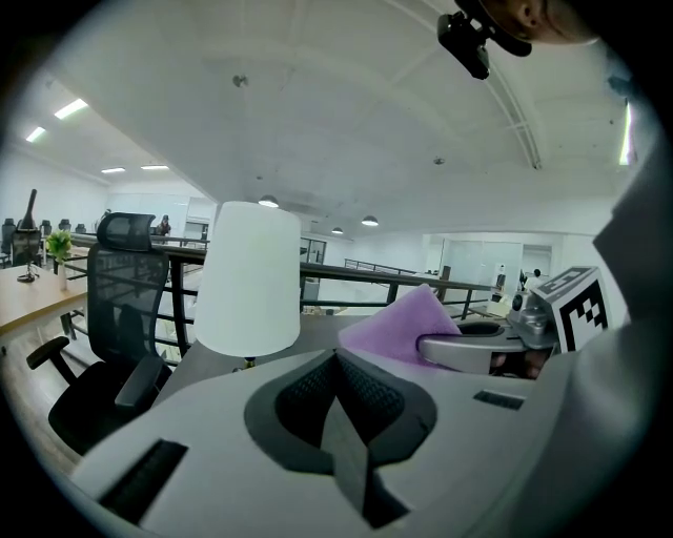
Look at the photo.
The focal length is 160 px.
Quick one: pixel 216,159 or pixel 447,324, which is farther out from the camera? pixel 216,159
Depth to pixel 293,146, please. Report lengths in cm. 292.3 cm
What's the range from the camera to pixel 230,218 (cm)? 16.3 cm
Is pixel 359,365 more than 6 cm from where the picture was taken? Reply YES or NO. YES
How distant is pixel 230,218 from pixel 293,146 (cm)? 390.4 cm
